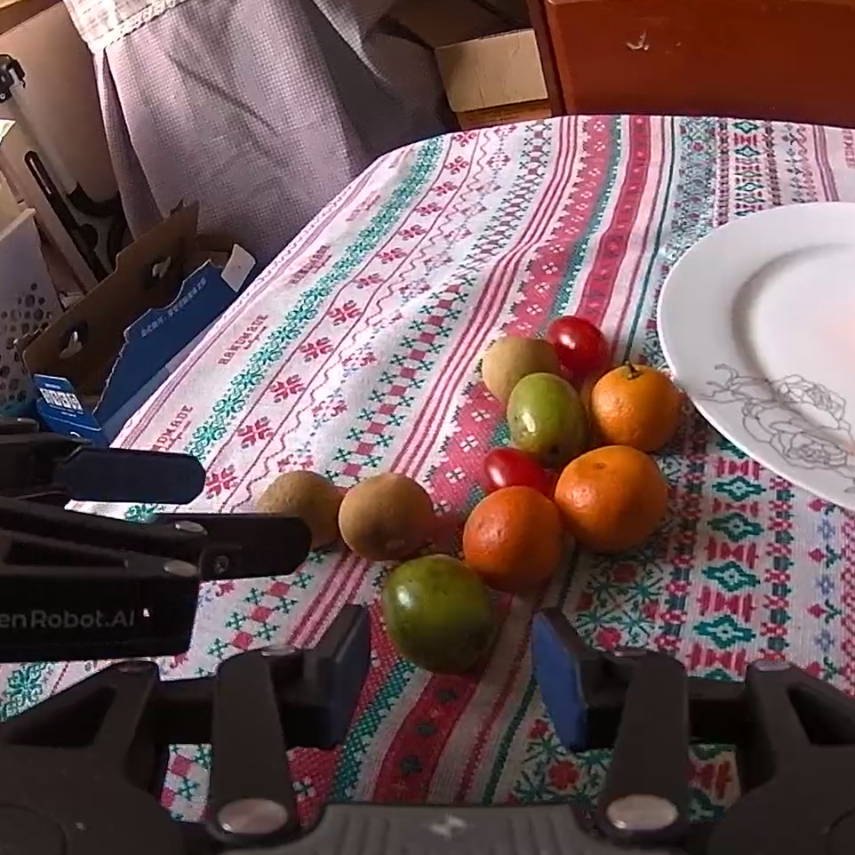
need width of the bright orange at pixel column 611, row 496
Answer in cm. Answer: roughly 3.1 cm
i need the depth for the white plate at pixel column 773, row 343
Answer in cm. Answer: roughly 23.1 cm
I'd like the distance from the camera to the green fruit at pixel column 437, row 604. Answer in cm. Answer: roughly 16.5 cm
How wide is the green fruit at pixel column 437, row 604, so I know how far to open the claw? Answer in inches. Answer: roughly 1.1 in
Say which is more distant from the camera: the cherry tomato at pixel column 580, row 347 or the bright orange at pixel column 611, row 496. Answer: the cherry tomato
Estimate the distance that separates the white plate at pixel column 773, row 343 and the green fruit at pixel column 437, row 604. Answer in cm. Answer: roughly 16.7 cm
